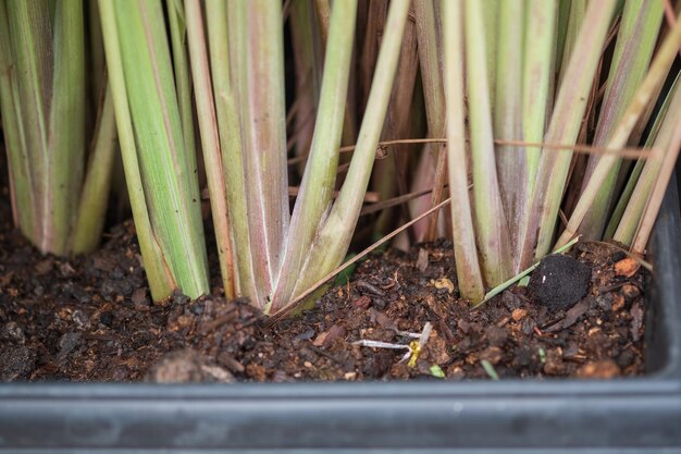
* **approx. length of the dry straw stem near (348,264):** 2.7 in
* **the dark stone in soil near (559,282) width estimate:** 0.8 in
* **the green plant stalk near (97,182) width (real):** 0.3 in
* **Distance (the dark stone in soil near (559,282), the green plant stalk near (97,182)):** 6.6 in
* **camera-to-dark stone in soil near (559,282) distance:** 14.3 in
